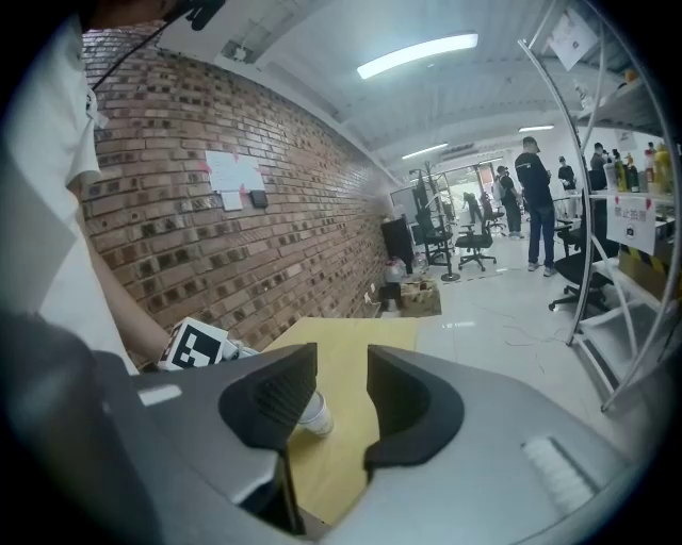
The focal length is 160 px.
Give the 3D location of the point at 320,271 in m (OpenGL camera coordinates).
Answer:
(-0.152, -0.045, -1.088)

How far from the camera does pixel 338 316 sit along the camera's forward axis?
117.4cm

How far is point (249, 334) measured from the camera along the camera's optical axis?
1.981 feet

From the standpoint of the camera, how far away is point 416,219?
3.037 meters

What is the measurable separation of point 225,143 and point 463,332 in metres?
2.116

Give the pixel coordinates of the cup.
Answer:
(311,416)

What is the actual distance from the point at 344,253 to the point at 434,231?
203.9 centimetres

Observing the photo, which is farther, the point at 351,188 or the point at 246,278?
the point at 351,188

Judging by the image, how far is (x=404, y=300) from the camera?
1.602m

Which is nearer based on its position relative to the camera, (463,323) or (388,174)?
(463,323)

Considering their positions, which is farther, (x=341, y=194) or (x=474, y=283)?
(x=474, y=283)

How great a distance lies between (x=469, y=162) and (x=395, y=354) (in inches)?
219.63

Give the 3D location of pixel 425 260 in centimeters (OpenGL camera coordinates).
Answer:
(121.5, 7.5, -219.5)

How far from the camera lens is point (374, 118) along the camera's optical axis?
220.1 cm

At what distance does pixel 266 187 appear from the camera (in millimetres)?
794

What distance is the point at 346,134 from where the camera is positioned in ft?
6.763

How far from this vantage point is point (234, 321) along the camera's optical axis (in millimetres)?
561

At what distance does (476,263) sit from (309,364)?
308.9 cm
